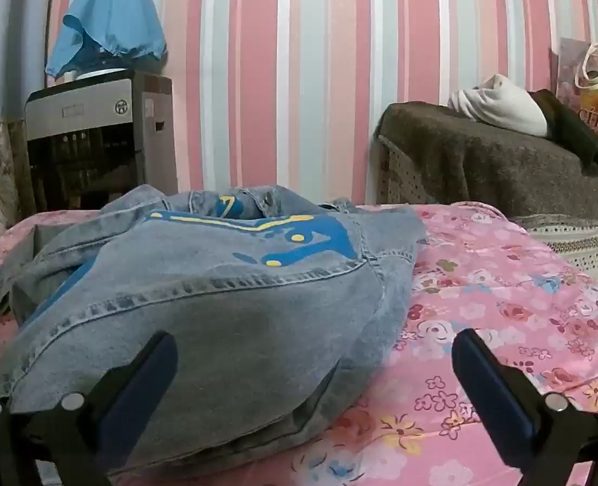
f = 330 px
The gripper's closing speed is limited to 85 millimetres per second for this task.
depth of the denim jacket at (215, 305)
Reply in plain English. Close to 18.9 cm.
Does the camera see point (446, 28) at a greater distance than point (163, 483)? yes
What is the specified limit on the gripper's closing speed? The gripper's closing speed is limited to 85 millimetres per second.
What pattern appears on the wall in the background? Vertical multicoloured stripes
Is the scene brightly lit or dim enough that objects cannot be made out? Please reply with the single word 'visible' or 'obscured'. Visible
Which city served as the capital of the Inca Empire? Cusco served as the capital of the Inca Empire.
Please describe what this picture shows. A gripper is positioned before a crumpled denim garment lying on a pink floral bedspread, with a striped wall and covered furniture in the background.
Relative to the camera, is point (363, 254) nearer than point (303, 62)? yes
